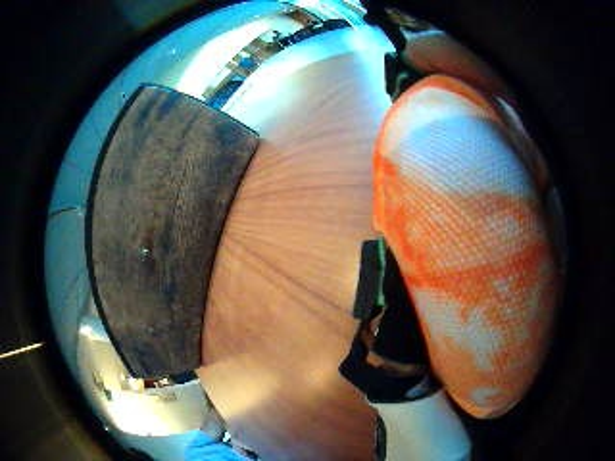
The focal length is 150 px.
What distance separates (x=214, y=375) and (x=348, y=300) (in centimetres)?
22.7

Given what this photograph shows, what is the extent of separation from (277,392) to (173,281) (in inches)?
5.42

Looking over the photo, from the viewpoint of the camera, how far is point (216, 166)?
95mm

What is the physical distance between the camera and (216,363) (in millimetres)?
140

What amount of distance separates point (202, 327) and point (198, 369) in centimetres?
15.6

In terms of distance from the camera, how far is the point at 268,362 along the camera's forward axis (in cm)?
8.5

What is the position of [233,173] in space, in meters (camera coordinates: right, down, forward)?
(-0.067, -0.081, 0.110)

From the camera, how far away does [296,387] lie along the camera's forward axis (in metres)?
0.070

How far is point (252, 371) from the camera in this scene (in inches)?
3.72

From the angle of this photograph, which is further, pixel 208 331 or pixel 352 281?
pixel 208 331

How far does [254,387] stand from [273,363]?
0.151 ft

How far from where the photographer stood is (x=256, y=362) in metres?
0.092

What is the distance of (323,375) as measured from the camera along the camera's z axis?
6.1 cm

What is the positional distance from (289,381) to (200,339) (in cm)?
18.1

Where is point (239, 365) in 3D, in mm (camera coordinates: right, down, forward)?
(-61, 93, 107)

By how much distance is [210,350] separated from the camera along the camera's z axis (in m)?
0.149

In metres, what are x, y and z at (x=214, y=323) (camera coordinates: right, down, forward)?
(-0.103, 0.068, 0.137)

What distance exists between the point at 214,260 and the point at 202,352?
16.1cm

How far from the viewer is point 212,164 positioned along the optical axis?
9.2 centimetres
